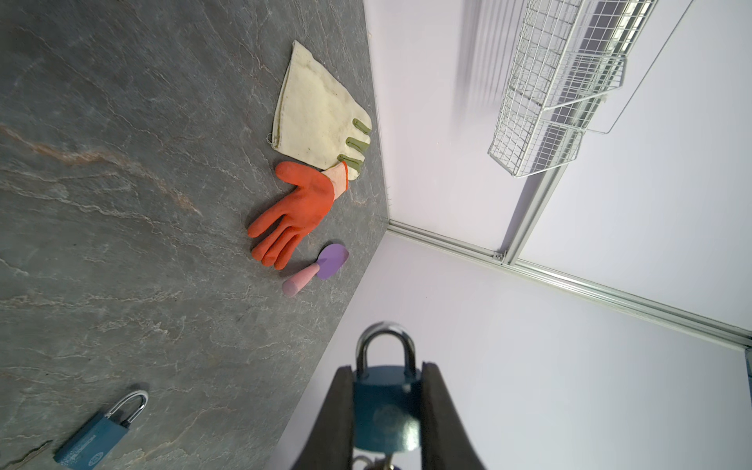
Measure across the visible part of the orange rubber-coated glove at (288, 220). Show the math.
Physical size ≈ 15.3 cm
Opposite edges: (268, 266), (312, 168)
Apparent size = √((312 − 268)² + (266 − 168)²) = 107 px
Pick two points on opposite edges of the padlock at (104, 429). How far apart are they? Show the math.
Physical size ≈ 3.4 cm
Opposite edges: (92, 417), (117, 442)
Apparent size = √((117 − 92)² + (442 − 417)²) = 35 px
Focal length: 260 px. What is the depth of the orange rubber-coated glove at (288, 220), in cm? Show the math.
Distance from the camera = focal length × physical size / apparent size = 260 × 15.3 / 107 = 37.2 cm
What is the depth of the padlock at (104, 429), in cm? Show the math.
Distance from the camera = focal length × physical size / apparent size = 260 × 3.4 / 35 = 25.3 cm
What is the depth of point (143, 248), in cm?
24.0
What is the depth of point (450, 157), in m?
0.65
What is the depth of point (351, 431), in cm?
7.4
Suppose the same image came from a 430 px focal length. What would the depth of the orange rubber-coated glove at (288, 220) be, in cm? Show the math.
Distance from the camera = focal length × physical size / apparent size = 430 × 15.3 / 107 = 61.5 cm
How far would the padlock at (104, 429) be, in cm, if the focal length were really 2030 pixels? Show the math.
Distance from the camera = focal length × physical size / apparent size = 2030 × 3.4 / 35 = 197.2 cm
